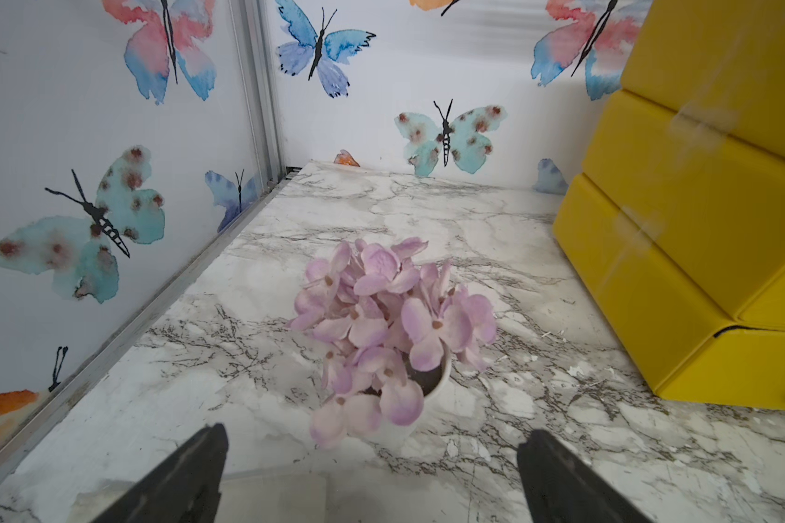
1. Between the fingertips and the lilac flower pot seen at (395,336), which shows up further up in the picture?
the lilac flower pot seen at (395,336)
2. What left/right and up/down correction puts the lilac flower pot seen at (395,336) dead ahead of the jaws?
right by 0.4in / up by 0.2in
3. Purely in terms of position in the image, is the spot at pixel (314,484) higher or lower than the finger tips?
lower
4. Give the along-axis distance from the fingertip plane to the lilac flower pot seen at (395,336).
1.5in
